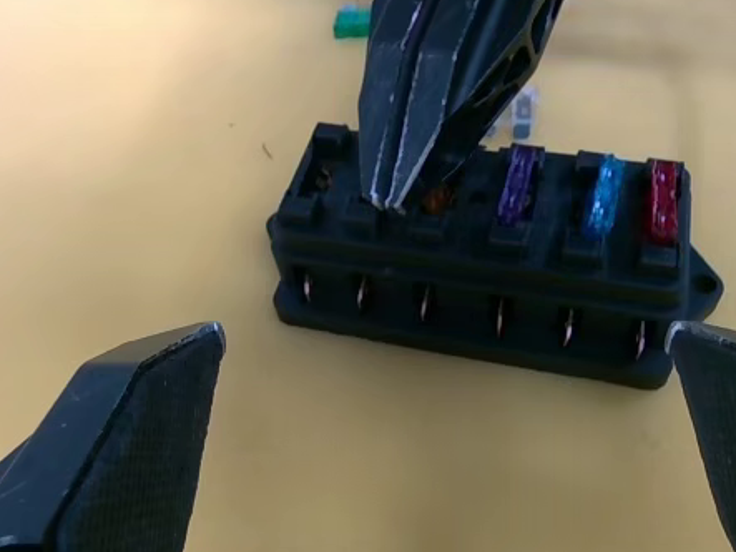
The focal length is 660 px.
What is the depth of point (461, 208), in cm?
14.8
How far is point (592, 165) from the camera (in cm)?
14.8
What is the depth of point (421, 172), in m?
0.12
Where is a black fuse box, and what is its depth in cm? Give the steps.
Position in the image: (535, 295)
Edges: (278, 210), (722, 289)
Apparent size = √((722 − 278)² + (289 − 210)²) = 451 px
Actual size ≈ 10.5 cm
Distance = focal length × actual size ÷ apparent size = 660 × 10.5 ÷ 451 = 15.4 cm
